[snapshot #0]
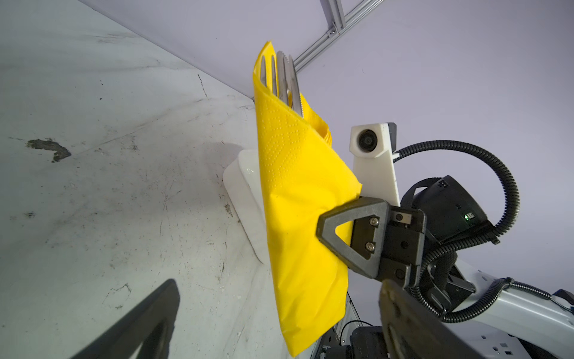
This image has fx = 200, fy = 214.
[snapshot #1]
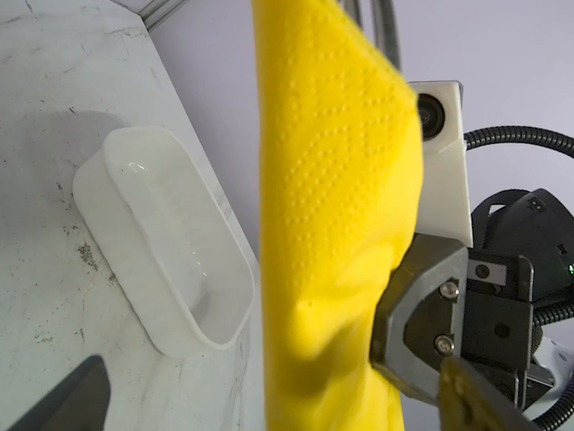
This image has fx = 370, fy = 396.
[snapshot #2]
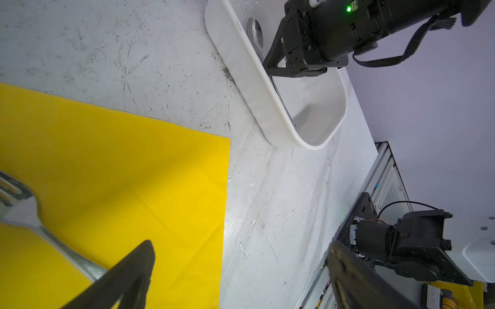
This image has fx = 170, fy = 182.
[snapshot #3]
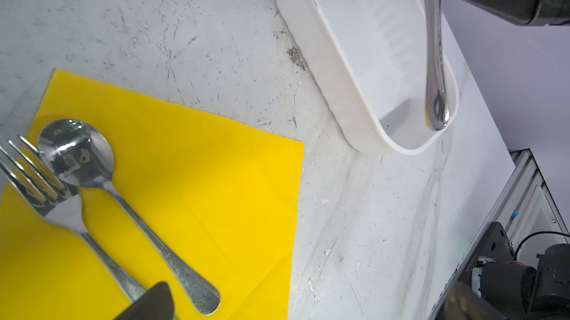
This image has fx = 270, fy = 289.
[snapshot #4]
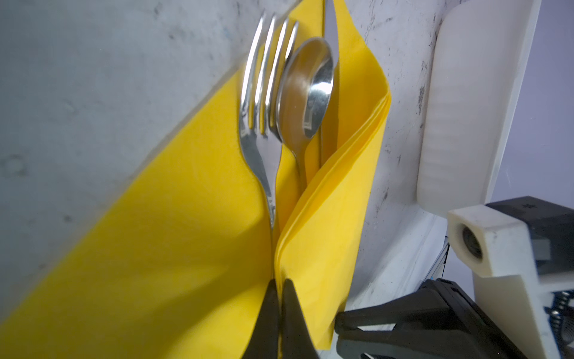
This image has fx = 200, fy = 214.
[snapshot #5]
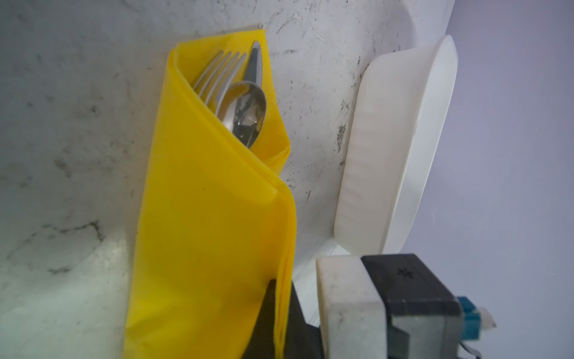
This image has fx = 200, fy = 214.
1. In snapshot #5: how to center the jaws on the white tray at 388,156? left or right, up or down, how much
0.103 metres to the right; 0.018 metres up
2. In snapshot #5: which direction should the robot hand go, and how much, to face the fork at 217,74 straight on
0.030 metres to the left; 0.085 metres up
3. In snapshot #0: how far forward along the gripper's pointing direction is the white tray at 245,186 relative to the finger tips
0.282 metres
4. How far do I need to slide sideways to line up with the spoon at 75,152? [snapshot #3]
0.152 metres to the left
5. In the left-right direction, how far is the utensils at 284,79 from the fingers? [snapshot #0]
0.003 metres to the right
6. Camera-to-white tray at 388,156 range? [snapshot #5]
0.192 metres
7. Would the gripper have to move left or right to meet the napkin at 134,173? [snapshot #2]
left
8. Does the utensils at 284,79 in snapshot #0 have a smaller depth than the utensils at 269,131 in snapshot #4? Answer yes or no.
no
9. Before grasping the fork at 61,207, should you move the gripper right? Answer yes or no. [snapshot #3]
no
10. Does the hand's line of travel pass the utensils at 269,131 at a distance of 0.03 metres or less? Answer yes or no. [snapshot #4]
no
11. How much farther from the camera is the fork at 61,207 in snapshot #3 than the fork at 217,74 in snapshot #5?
0.079 metres
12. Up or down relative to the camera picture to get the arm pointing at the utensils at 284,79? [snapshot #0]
up
